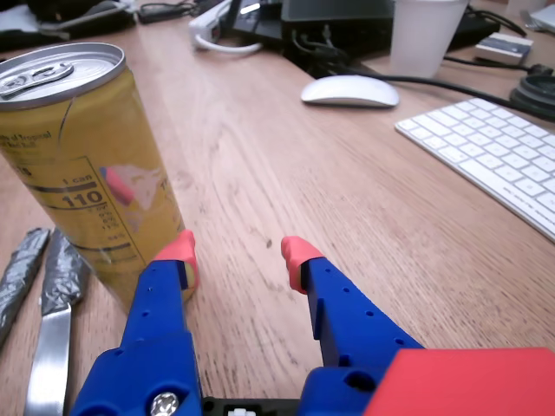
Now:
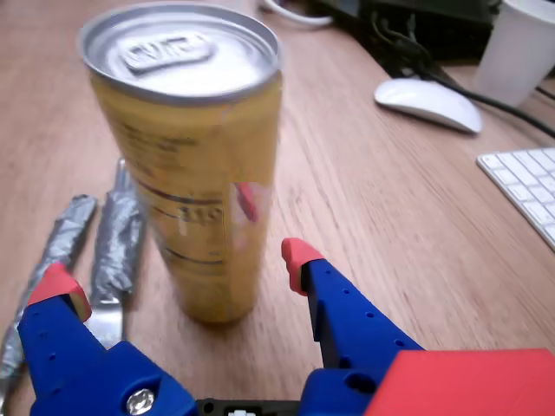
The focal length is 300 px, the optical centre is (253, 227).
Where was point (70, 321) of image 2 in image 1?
on the gripper
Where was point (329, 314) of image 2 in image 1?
on the gripper
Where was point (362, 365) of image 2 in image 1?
on the gripper
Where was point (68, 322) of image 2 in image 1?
on the gripper
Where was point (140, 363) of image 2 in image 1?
on the gripper
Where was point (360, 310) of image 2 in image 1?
on the gripper
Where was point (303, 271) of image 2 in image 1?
on the gripper
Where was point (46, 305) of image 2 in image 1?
on the gripper
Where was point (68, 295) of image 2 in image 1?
on the gripper
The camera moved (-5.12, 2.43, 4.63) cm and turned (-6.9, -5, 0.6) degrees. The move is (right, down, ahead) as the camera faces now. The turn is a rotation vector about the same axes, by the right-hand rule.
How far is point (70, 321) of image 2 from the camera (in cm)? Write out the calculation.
Match in image 1: it moves with the camera, so can't triangulate
Depth by eye ≈ 9.3 cm
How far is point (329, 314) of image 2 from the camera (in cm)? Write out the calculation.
Match in image 1: it moves with the camera, so can't triangulate
Depth by eye ≈ 9.2 cm
